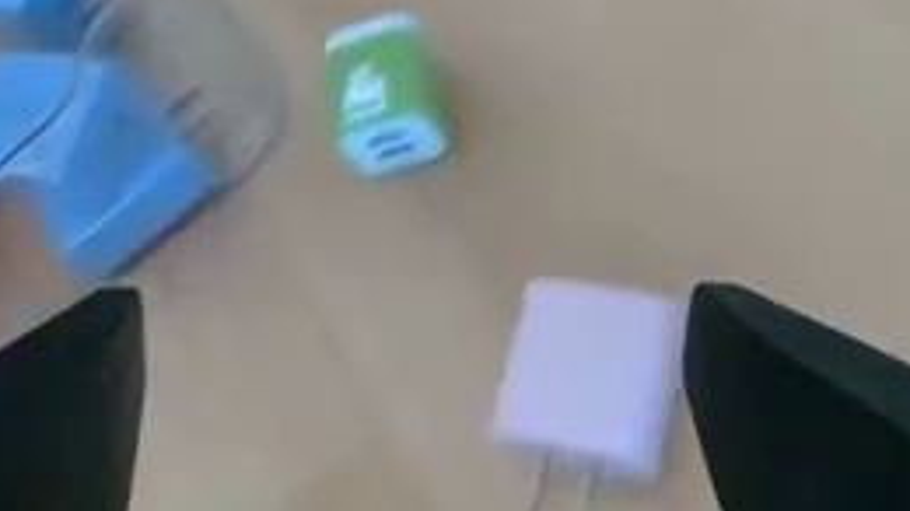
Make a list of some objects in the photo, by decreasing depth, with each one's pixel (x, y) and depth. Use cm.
green block: [383, 75]; 35.6 cm
pink cube: [593, 372]; 29.1 cm

